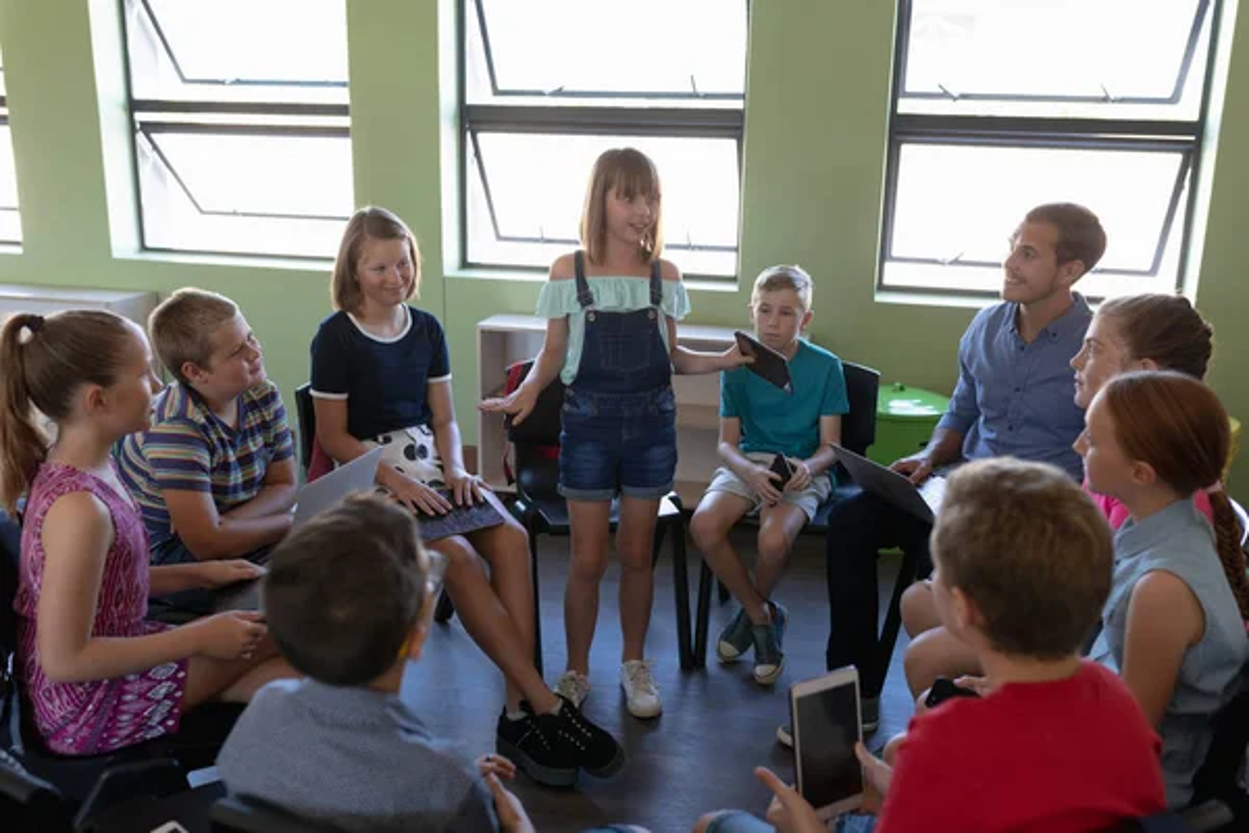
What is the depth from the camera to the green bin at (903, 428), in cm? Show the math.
Edges: (905, 384), (889, 464)
True span across the line of sight ≈ 28.8 cm
Span in pixels = sqrt((905 - 889)^2 + (464 - 384)^2) = 82 px
Focal length ≈ 990 px
Distance from the camera = focal length * true span / span in pixels = 990 * 28.8 / 82 = 347.7 cm
